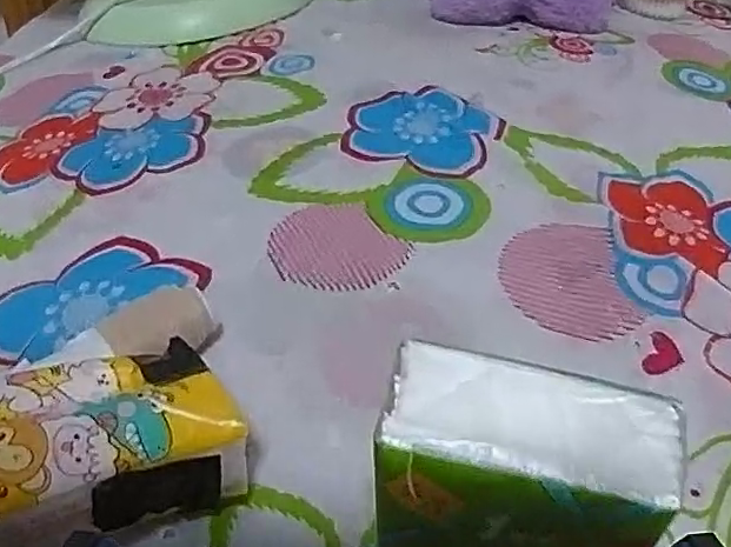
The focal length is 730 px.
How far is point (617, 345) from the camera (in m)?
0.23
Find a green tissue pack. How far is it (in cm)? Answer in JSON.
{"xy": [525, 485], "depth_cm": 11.5}
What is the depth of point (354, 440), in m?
0.21
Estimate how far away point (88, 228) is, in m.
0.28
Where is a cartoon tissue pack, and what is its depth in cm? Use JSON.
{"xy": [54, 448], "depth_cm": 15.5}
